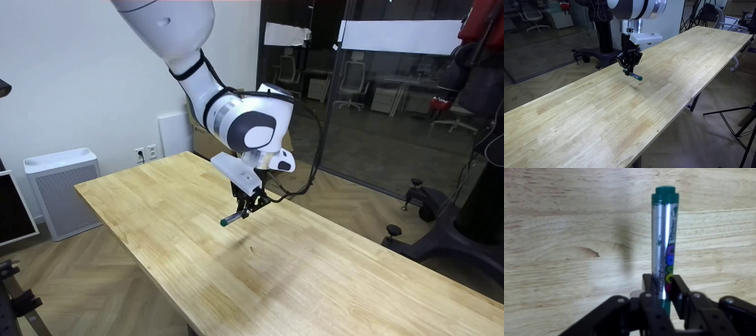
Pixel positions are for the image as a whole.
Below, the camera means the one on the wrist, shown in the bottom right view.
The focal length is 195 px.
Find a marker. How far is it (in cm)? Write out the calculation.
Pixel: (664, 237)
Edge pixels: (651, 250), (674, 250)
Size in pixels = 674 − 651 = 23 px
True size ≈ 1.8 cm
Depth = focal length × true size ÷ size in pixels = 195 × 1.8 ÷ 23 = 15.3 cm
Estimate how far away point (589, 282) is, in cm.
24.3
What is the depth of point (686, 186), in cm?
23.6
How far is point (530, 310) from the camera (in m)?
0.238
